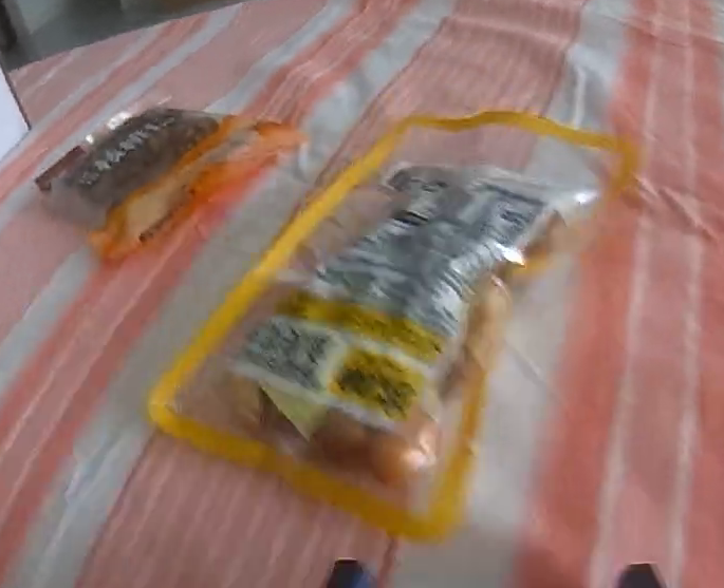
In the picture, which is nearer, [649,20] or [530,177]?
[530,177]

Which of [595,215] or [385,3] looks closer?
[595,215]

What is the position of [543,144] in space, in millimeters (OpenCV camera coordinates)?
(69, -61, 247)

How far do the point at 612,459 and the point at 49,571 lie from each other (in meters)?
0.15

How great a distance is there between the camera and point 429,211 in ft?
0.62

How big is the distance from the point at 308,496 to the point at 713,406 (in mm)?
104

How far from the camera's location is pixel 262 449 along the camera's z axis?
16.6cm

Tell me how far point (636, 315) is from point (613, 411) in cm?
3.5

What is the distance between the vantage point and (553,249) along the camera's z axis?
19.9 cm

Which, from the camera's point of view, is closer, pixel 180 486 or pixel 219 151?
pixel 180 486

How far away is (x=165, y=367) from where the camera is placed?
0.20 metres

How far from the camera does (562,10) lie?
35.9cm

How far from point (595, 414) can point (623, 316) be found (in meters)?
0.04

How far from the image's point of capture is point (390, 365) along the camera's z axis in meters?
0.15

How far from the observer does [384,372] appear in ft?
0.49

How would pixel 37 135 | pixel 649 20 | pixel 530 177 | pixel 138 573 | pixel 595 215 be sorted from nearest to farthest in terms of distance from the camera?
pixel 138 573 → pixel 595 215 → pixel 530 177 → pixel 649 20 → pixel 37 135

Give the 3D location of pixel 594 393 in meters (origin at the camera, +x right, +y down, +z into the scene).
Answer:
(0.058, 0.024, 0.156)

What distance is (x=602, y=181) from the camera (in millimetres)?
221

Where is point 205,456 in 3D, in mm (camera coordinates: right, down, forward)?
(-44, 43, 172)

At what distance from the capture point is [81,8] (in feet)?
12.03

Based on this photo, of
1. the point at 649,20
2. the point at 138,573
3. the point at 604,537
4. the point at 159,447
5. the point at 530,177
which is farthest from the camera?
the point at 649,20

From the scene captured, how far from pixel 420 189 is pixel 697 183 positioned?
0.10 m

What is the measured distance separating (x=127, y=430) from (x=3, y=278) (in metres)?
0.15
